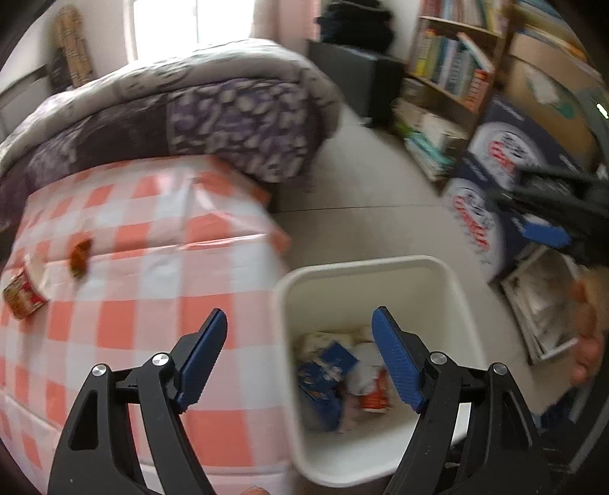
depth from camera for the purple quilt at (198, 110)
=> It's roughly 35.7 centimeters from the lens.
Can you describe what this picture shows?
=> A gripper with blue pads reaches over a checked cloth and a white bin holding wrappers, with a bed and a bookshelf in the background.
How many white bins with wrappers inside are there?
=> Just one
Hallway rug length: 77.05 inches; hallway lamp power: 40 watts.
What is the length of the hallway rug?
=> The hallway rug is 77.05 inches long.
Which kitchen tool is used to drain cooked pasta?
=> A colander
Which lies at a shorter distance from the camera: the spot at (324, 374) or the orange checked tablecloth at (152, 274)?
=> The orange checked tablecloth, I think.
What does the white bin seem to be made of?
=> It seems to be made of plastic.
